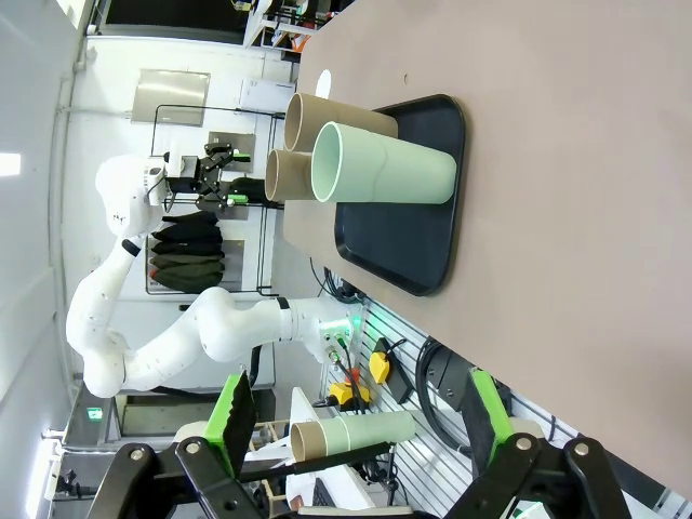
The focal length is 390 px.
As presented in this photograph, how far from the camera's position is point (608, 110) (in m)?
0.264

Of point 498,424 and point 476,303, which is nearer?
point 498,424

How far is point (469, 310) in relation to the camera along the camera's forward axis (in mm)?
435

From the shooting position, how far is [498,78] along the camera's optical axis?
37.9 cm

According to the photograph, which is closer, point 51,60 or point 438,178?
point 438,178

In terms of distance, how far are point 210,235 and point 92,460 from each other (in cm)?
275.7

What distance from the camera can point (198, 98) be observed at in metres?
3.756

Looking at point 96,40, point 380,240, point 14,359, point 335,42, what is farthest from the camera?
point 96,40

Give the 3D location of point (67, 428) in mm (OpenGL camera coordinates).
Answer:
(-3125, -1749, -3327)

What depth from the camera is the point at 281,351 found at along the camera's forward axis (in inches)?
170.91

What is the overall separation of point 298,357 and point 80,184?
304.4cm

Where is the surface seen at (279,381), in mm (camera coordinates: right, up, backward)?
(-800, -1285, -4452)

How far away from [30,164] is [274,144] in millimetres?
2621

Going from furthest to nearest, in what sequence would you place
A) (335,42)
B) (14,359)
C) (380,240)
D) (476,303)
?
1. (14,359)
2. (335,42)
3. (380,240)
4. (476,303)

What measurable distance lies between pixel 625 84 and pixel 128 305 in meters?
4.695

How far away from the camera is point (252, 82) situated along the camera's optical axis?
3.832 m

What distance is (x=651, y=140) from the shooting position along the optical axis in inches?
9.07

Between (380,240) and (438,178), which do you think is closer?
(438,178)

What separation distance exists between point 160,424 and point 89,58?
197.19 inches

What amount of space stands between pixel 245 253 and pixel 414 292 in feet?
13.276

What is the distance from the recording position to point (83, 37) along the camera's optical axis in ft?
10.085

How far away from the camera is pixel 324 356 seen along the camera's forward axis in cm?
101.7

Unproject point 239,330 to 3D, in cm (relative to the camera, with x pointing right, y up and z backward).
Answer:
(-24.9, -13.4, -87.4)
